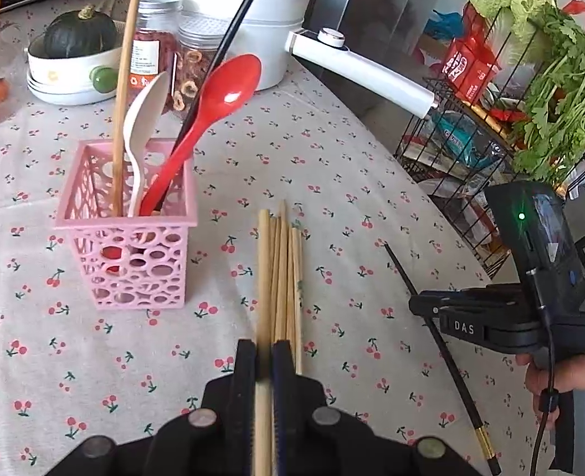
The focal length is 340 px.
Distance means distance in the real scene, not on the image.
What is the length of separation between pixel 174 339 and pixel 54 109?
34.0 cm

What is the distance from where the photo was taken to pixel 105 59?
0.308 m

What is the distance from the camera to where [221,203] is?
1.031 ft

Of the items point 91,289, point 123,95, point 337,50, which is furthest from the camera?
point 337,50

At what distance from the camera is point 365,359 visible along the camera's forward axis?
254 millimetres

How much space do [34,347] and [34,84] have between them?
1.071 ft

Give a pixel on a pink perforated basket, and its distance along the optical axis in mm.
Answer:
[131,243], 170 mm

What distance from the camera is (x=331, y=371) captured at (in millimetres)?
240

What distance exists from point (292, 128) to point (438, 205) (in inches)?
12.32

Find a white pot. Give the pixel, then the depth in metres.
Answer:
[272,32], 0.369 metres

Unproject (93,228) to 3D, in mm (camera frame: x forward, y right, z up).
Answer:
(148, -98, 6)

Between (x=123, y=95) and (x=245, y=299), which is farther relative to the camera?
(x=245, y=299)

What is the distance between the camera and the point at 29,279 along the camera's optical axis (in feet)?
0.683

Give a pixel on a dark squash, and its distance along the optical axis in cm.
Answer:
(78, 35), 29.4 cm

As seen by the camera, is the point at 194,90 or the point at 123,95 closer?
the point at 123,95

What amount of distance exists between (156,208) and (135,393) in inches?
4.83

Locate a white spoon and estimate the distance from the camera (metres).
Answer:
(145,127), 0.185 metres

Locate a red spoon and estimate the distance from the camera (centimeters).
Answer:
[217,99], 18.1 centimeters

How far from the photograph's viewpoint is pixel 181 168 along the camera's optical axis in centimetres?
20.0

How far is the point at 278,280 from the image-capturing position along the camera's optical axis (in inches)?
10.78

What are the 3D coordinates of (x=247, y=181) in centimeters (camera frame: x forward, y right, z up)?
(34.3, -4.5, 5.8)

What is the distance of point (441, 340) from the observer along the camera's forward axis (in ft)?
0.914
